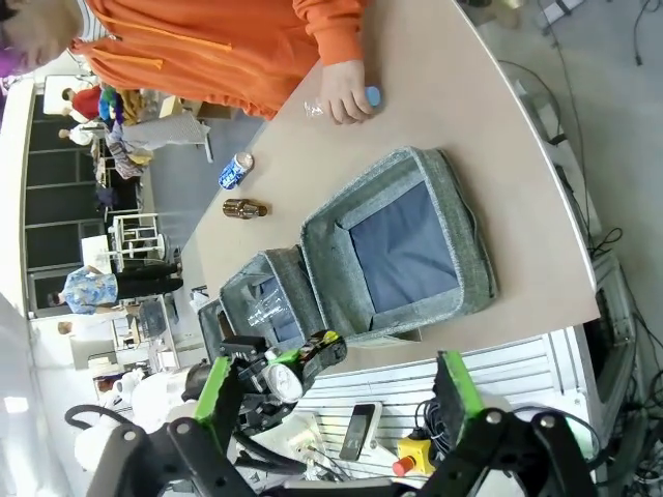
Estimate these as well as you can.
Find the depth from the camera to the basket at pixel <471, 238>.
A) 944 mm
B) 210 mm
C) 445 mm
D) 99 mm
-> C
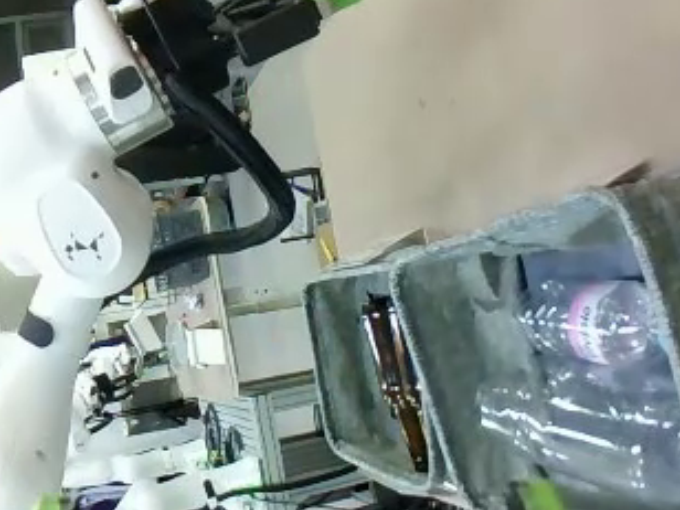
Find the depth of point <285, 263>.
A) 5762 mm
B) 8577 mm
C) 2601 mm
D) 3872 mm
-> D
